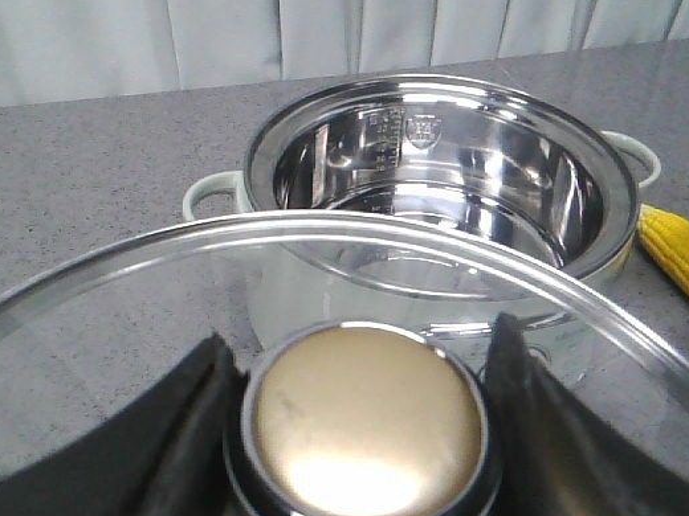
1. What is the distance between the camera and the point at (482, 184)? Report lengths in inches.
19.2 in
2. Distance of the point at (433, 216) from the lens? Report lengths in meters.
0.497 m
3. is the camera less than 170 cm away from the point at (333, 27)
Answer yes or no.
yes
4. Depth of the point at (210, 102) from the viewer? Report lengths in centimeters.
71.6 cm
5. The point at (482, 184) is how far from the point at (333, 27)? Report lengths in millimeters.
342 mm
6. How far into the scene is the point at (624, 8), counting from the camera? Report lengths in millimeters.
832 mm
